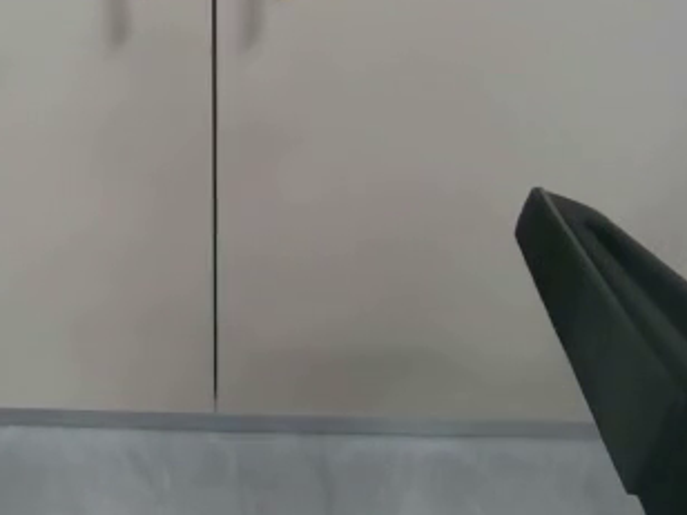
* **closer to camera (the point at (502, 268) vs the point at (34, 475)):** the point at (502, 268)
* **the point at (286, 324) camera depth:** 604 millimeters
* **Euclidean the point at (286, 324)–the point at (126, 442):** 295 millimeters
* **camera depth of the point at (505, 181):** 530 millimeters
